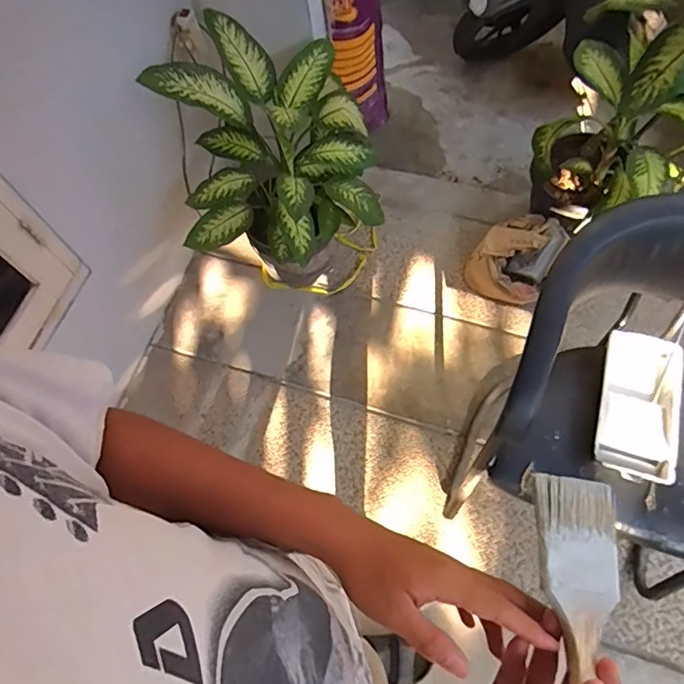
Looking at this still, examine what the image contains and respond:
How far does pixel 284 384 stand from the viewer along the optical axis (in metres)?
1.734

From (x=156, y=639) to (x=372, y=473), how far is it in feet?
4.620

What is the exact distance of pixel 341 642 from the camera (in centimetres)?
40.8

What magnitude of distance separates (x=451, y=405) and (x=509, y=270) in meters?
0.498

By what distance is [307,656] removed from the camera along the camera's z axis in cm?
36.6

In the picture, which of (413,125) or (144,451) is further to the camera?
(413,125)

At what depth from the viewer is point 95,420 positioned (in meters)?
0.394

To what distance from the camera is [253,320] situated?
184.8cm

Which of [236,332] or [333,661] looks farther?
[236,332]

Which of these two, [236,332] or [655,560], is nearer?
[655,560]

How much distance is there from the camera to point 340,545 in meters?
0.415

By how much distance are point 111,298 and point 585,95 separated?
2200 millimetres

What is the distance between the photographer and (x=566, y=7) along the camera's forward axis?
1977mm

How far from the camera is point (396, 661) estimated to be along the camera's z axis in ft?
4.364

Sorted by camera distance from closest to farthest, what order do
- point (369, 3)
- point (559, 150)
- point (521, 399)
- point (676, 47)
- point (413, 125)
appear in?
point (521, 399)
point (676, 47)
point (369, 3)
point (559, 150)
point (413, 125)

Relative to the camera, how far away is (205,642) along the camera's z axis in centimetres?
25.1

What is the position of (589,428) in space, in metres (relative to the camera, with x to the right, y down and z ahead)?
(0.568, 0.198, 1.181)

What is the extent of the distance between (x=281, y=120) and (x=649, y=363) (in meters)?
1.037

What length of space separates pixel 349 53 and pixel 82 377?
1.709m

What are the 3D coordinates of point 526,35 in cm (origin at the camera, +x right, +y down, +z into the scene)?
(79.7, -132.5, 219.7)

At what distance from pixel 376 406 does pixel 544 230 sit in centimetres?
79.0

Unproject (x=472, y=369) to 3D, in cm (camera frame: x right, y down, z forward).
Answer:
(43.8, 9.1, 172.2)

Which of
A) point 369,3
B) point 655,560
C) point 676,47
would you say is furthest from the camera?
point 369,3
